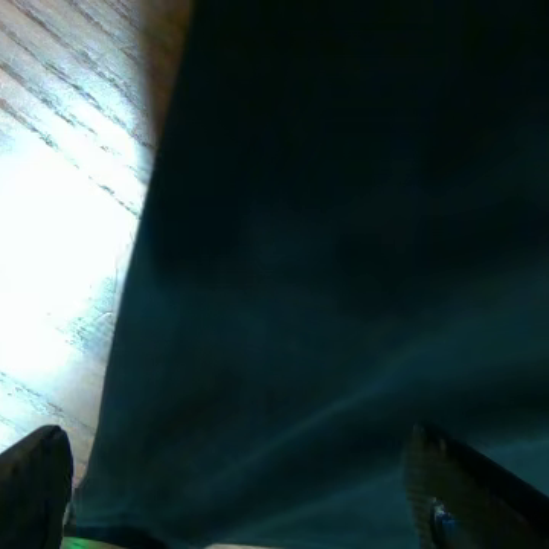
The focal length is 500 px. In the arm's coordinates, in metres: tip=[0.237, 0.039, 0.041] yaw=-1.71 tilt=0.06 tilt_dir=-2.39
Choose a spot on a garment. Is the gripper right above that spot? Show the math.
Garment: at (429, 250)
Spot straight below the gripper: (227, 300)
Error right in the image ≈ 0.055 m
Error up in the image ≈ 0.016 m
Image right, in the arm's axes = (cos(yaw), sin(yaw)) = (cos(-1.71), sin(-1.71)) = (-0.139, -0.990)
Image up, in the arm's axes = (-sin(yaw), cos(yaw)) = (0.990, -0.139)
Move = error right * image right + error up * image up = 0.055 * (-0.139, -0.990) + 0.016 * (0.990, -0.139) = (0.008, -0.057) m
Target = tip + move = (0.237, 0.039) + (0.008, -0.057) = (0.245, -0.018) m
Distance to move = sqrt(0.008^2 + (-0.057)^2) = 0.058 m
Lined up (within 0.02 m)? 0.058 >= 0.02, so no
